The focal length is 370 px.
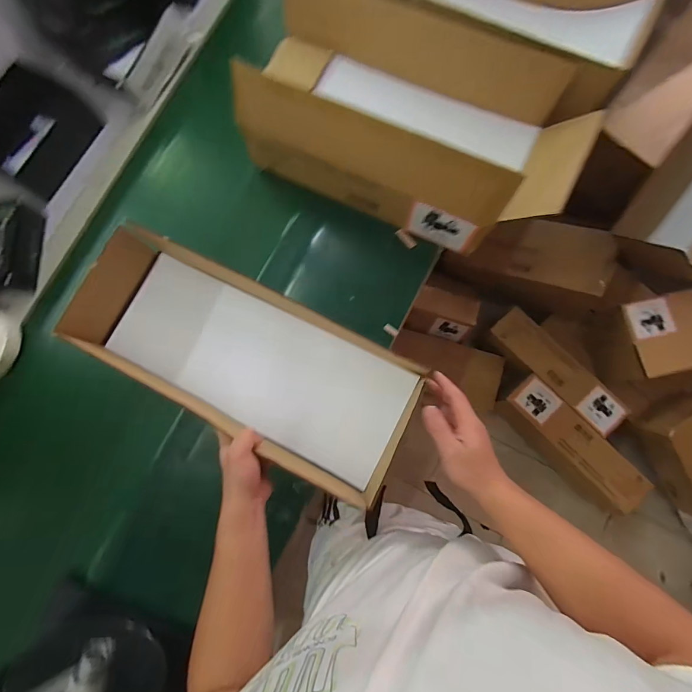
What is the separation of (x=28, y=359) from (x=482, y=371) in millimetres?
1327

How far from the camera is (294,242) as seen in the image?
28.95 inches

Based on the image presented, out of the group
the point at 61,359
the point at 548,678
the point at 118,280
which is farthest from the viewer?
the point at 61,359

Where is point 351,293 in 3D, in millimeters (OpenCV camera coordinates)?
(7, -108, 762)

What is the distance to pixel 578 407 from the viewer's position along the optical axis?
1.225 metres

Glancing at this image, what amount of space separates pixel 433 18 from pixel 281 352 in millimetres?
613

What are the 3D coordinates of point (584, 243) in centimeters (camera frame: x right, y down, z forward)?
(71.0, -30.6, 115.8)

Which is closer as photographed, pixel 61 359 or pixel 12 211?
pixel 12 211

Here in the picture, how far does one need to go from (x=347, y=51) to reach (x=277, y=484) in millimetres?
793

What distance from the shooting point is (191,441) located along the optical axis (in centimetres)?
70.3

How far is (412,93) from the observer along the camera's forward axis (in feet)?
2.233

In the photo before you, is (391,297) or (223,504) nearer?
(223,504)

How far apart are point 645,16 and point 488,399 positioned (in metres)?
1.024

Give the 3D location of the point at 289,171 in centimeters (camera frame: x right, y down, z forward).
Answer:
(-11.4, -34.0, 71.6)

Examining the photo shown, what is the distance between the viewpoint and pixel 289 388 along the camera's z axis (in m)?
0.739

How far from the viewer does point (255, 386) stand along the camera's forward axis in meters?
0.700

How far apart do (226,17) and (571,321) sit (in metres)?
1.346

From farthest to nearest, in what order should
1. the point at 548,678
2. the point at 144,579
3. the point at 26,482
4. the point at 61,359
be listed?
the point at 26,482, the point at 61,359, the point at 144,579, the point at 548,678

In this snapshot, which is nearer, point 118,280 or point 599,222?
point 118,280

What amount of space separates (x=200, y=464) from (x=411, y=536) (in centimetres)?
43.4

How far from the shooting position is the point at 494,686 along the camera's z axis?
209mm

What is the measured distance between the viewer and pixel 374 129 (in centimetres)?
63.2

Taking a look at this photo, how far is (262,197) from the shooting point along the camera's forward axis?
2.618 feet
